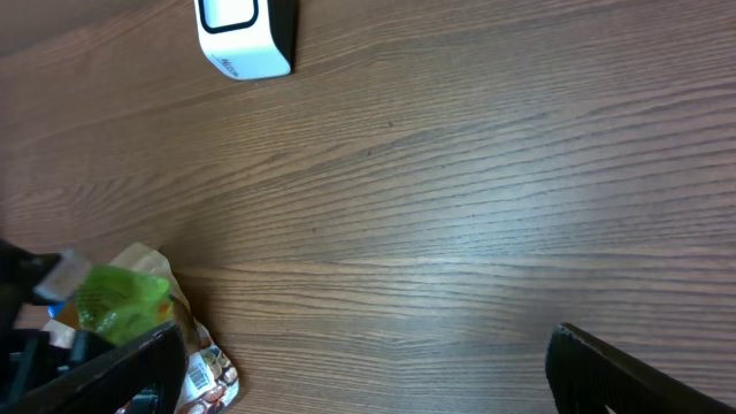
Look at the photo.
(1) I'm wondering how far the point at x=335, y=220 is from the point at x=673, y=175. Give it in cm. No need to be exact.
Solution: 29
(2) Please report the distance between the lens and the point at x=673, y=175. Give it in cm. No need to be exact.
Solution: 28
(3) Calculate the distance from the point at x=265, y=105 to the point at x=373, y=119. Give it in cm. No need to be exact.
Solution: 14
